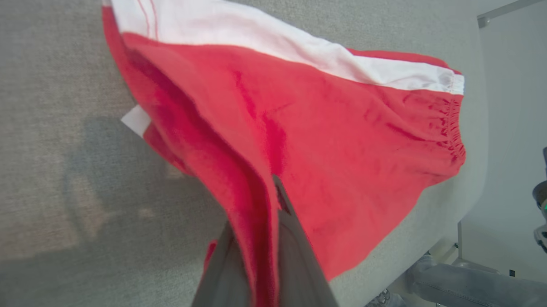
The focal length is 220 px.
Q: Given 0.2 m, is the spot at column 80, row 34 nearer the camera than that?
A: yes
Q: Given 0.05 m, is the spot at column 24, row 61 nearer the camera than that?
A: no
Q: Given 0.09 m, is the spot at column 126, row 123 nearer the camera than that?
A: no
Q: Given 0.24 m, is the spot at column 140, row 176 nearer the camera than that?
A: yes
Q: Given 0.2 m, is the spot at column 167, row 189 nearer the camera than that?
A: yes
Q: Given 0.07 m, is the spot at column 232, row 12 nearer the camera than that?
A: no
